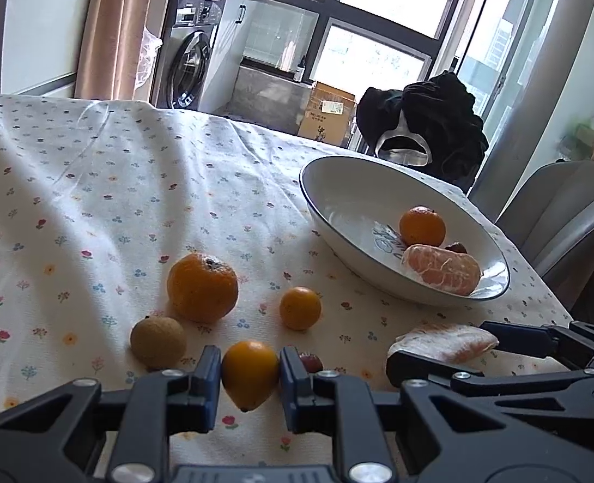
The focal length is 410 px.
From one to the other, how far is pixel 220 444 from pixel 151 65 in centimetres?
152.1

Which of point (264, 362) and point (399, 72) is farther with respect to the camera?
point (399, 72)

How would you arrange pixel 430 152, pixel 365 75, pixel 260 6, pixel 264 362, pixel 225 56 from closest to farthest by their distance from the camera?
pixel 264 362 → pixel 430 152 → pixel 225 56 → pixel 260 6 → pixel 365 75

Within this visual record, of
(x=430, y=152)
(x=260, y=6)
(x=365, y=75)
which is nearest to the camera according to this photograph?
(x=430, y=152)

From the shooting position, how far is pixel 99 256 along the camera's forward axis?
21.9 centimetres

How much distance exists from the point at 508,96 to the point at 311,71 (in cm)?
161.4

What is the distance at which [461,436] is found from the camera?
0.067m

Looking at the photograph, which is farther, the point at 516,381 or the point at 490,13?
the point at 490,13

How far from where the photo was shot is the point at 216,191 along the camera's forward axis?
1.122ft

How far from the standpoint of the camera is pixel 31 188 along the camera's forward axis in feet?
0.785

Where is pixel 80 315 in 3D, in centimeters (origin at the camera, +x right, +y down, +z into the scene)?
(-11.0, 3.8, 18.3)

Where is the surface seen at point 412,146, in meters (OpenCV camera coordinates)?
(0.367, -0.297, 1.221)

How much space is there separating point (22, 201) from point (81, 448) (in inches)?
9.02

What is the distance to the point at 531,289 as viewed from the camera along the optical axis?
1.331 feet

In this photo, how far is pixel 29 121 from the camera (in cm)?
34.7

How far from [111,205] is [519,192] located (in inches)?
50.69

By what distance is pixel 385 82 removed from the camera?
2677 millimetres

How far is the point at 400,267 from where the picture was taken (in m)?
0.314

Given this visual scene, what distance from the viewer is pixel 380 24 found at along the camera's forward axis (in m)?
2.429

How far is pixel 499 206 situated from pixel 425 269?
116.4cm

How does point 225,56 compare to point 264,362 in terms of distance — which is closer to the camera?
point 264,362

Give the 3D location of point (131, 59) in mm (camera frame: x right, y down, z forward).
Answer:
(-506, -585, 1113)

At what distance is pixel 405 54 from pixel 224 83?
126.2cm
